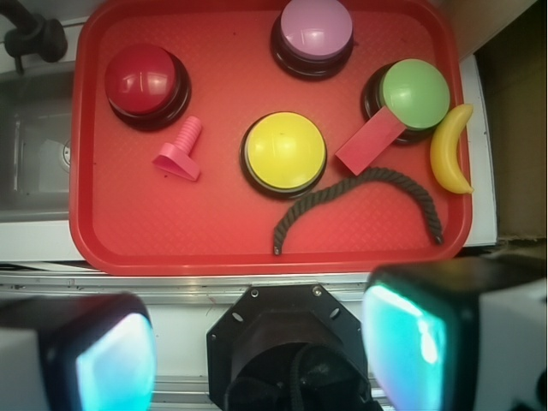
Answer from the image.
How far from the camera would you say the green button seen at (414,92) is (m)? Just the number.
0.269

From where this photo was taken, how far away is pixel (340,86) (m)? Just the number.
0.304

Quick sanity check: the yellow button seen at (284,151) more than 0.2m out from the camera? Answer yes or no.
Yes

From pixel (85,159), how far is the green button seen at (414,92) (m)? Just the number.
0.346

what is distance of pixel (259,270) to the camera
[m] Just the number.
0.287

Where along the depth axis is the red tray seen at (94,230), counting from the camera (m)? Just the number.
0.296

